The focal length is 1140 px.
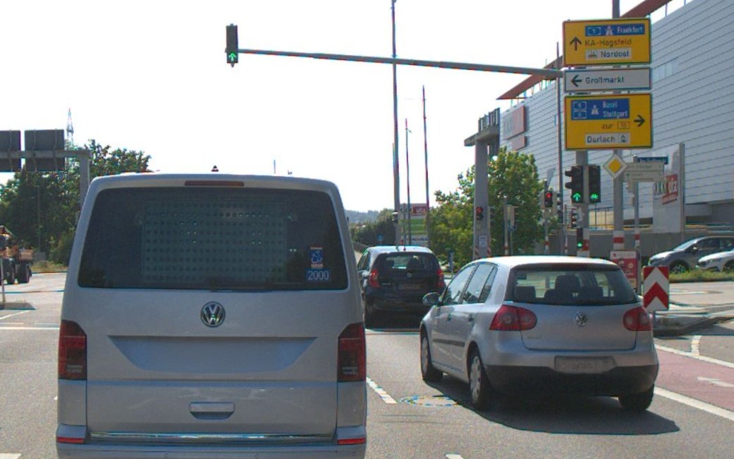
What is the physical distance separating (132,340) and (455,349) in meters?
6.65

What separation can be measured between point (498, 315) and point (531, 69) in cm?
1653

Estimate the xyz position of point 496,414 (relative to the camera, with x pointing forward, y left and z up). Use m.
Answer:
(10.88, -1.21, -1.66)

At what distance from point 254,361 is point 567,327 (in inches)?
198

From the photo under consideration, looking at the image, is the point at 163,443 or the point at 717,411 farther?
the point at 717,411

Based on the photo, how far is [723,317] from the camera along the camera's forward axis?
23530 mm

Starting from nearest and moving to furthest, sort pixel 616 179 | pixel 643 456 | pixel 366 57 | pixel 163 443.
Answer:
pixel 163 443, pixel 643 456, pixel 366 57, pixel 616 179

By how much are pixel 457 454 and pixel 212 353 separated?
3.05 meters

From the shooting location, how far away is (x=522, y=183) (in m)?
73.8

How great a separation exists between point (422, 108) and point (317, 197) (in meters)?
68.7

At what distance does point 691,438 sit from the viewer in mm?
9708

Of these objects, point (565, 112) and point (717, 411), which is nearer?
point (717, 411)

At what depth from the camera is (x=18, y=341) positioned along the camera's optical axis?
715 inches

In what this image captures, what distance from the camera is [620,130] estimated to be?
2658 centimetres

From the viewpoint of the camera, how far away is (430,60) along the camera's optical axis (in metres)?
26.4

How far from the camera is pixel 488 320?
11132 millimetres

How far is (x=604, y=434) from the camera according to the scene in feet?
32.0

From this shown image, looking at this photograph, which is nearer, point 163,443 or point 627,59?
point 163,443

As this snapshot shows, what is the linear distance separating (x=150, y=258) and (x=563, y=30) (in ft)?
71.4

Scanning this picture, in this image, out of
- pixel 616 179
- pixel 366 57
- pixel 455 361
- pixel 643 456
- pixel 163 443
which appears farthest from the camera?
pixel 616 179

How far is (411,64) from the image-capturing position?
86.6 ft

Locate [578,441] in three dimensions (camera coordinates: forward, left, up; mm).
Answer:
(9400, -1699, -1637)

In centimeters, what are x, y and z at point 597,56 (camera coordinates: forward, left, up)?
(2662, -519, 374)
